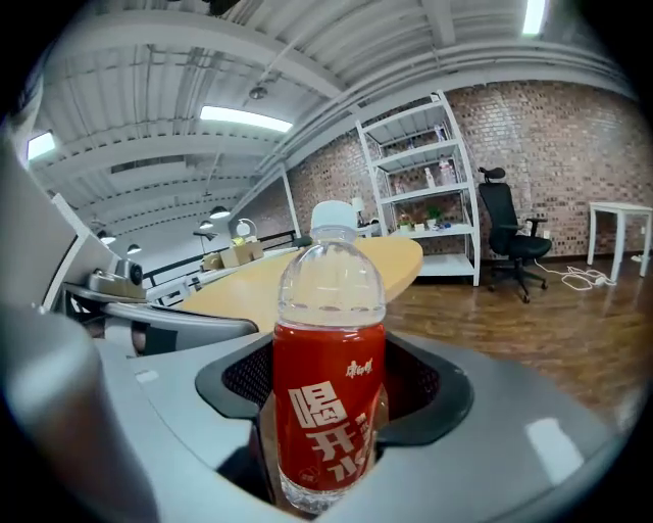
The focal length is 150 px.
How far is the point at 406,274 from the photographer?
286 mm

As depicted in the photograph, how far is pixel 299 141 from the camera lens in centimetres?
244.6

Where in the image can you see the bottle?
(330, 384)

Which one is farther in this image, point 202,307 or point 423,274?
point 423,274

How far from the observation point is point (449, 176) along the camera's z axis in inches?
47.35

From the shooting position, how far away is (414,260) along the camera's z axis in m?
0.343

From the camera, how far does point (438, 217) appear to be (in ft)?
4.903

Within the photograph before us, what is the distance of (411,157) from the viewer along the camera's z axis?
142.5cm

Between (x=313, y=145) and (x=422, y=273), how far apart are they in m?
2.921

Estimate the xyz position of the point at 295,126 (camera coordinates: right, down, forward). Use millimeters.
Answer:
(-608, -2321, 2189)

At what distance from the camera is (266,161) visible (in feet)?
9.950

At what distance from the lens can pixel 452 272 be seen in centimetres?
136.7

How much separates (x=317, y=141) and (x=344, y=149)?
0.656m

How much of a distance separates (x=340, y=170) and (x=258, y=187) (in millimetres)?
2834

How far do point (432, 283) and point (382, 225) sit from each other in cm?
90.2

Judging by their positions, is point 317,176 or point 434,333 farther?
point 317,176

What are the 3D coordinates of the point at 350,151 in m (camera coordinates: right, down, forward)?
(0.344, -1.759, 2.246)

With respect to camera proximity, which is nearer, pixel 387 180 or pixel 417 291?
pixel 417 291
